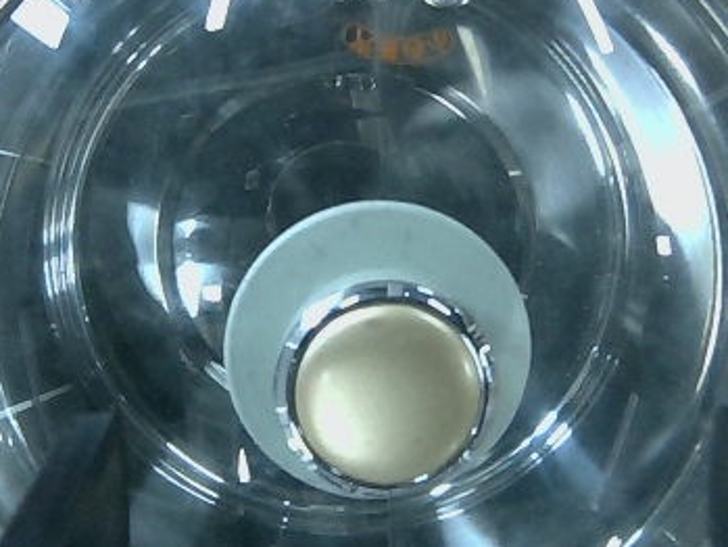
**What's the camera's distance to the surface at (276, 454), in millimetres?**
223

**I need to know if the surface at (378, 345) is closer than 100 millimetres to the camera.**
no

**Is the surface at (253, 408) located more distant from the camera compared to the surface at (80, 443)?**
yes

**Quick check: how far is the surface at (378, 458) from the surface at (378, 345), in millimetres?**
24

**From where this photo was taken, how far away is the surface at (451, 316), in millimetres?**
200

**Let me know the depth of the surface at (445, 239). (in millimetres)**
214

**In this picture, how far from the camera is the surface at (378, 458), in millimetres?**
203

